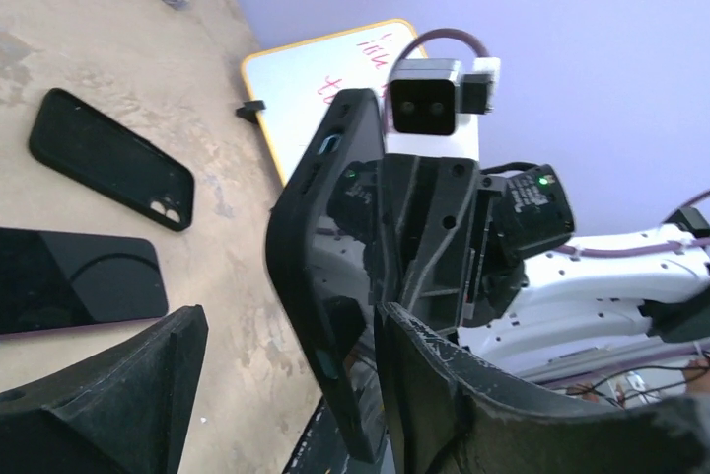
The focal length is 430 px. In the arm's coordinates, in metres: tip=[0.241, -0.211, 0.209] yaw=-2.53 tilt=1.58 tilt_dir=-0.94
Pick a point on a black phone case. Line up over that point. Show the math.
Black phone case: pixel (81, 143)
Where the gripper would land: (13, 434)
Error right in the image: about -0.053 m (measured in the arm's xy plane; from this camera angle, the point appears right of the landing spot)
Error up in the image: about 0.213 m
Image right, in the arm's axes = (cos(yaw), sin(yaw)) = (cos(-2.53), sin(-2.53)) = (-0.819, -0.574)
Image up, in the arm's axes = (-sin(yaw), cos(yaw)) = (0.574, -0.819)
Move = error right * image right + error up * image up = -0.053 * (-0.819, -0.574) + 0.213 * (0.574, -0.819) = (0.166, -0.144) m
Target = tip + move = (0.241, -0.211) + (0.166, -0.144) = (0.407, -0.355) m
Length of the move = sqrt(0.166^2 + (-0.144)^2) = 0.220 m
Lined up to begin with (within 0.02 m)? 0.220 >= 0.02, so no
